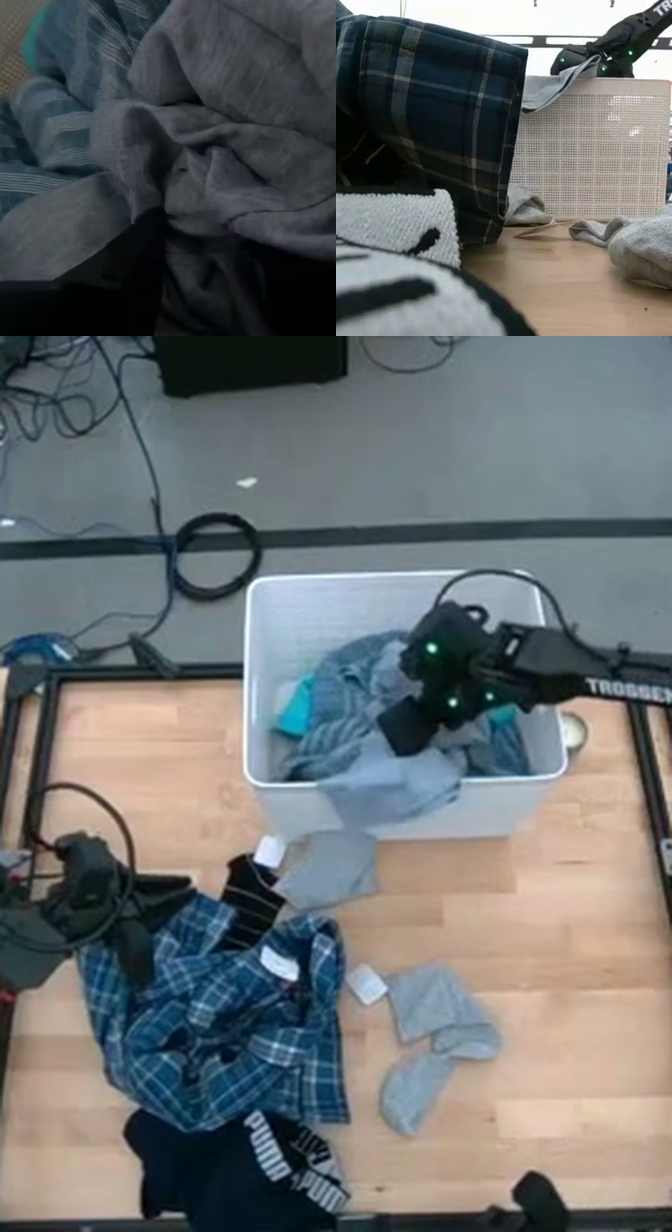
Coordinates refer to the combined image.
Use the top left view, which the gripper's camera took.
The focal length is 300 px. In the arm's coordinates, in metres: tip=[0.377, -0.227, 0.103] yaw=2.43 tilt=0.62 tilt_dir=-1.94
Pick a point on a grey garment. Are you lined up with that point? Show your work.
Grey garment: pixel (255, 168)
Spot straight below the gripper: (209, 221)
Error right in the image ≈ 0.016 m
Error up in the image ≈ 0.014 m
Image right, in the arm's axes = (cos(yaw), sin(yaw)) = (cos(2.43), sin(2.43)) = (-0.757, 0.653)
Image up, in the arm's axes = (-sin(yaw), cos(yaw)) = (-0.653, -0.757)
Move = error right * image right + error up * image up = 0.016 * (-0.757, 0.653) + 0.014 * (-0.653, -0.757) = (-0.021, 0.000) m
Goal = tip + move = (0.377, -0.227) + (-0.021, 0.000) = (0.356, -0.227) m
Length of the move = sqrt((-0.021)^2 + 0.000^2) = 0.021 m
Lined up (within 0.02 m)? 0.021 >= 0.02, so no
